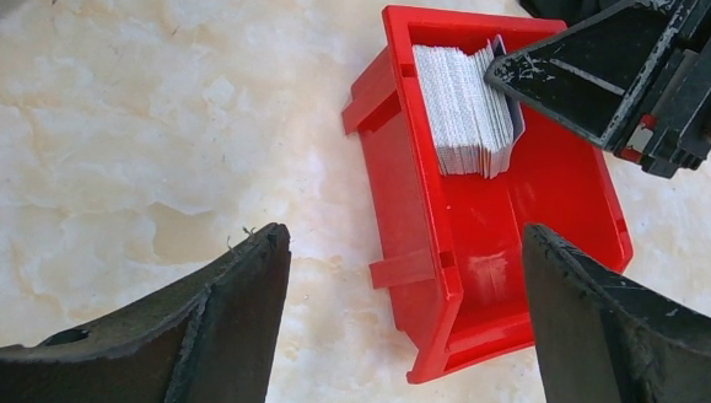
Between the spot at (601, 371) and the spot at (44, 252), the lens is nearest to the spot at (601, 371).
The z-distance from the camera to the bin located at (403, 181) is 26 centimeters.
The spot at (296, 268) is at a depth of 29 centimeters.
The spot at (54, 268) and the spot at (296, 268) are 11 centimeters apart.
